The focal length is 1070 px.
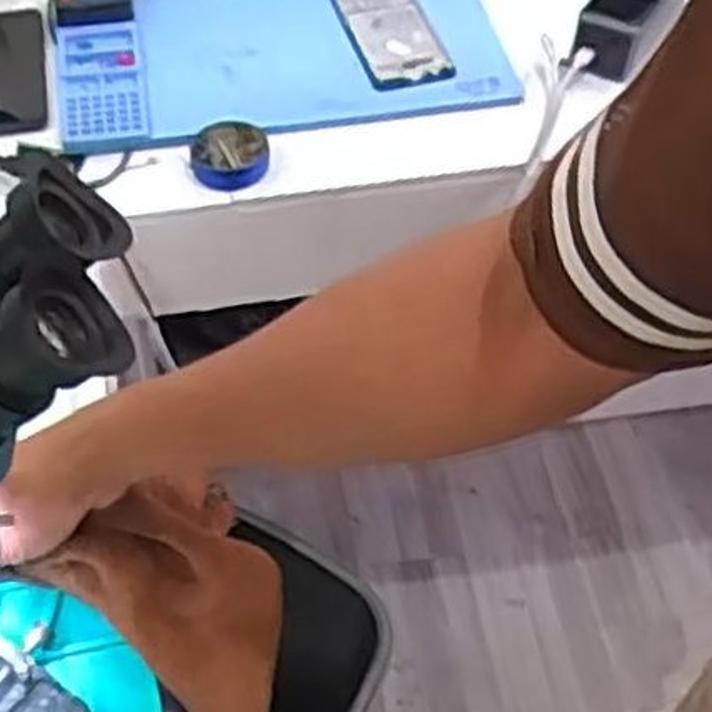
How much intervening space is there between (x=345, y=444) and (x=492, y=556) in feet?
3.53

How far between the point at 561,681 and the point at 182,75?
0.94 metres

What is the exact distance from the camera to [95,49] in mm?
907

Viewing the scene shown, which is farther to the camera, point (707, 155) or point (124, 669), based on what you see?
point (124, 669)

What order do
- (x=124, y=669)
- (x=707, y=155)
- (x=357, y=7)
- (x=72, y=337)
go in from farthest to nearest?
(x=357, y=7) → (x=124, y=669) → (x=72, y=337) → (x=707, y=155)

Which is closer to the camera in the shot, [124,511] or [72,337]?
[72,337]

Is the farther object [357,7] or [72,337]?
[357,7]

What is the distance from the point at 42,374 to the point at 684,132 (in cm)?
21.7

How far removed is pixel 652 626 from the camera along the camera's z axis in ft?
4.75

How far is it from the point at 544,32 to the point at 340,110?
19.1 cm

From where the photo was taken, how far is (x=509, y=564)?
1.53 metres

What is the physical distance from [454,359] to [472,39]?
1.852ft

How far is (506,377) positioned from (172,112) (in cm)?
51.5

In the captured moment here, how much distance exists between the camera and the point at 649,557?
149.8 cm

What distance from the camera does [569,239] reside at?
1.309ft

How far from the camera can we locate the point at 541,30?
944mm

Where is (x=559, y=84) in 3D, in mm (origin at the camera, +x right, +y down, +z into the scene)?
(165, -222, 922)

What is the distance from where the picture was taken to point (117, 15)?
36.15 inches

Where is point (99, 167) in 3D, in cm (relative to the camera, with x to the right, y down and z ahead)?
(-20.6, -15.0, 85.2)

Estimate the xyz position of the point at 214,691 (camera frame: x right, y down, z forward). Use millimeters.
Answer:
(-81, 192, 597)

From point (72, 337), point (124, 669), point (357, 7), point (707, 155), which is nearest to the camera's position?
point (707, 155)

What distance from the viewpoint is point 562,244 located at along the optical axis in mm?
402

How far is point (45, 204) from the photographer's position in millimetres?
406
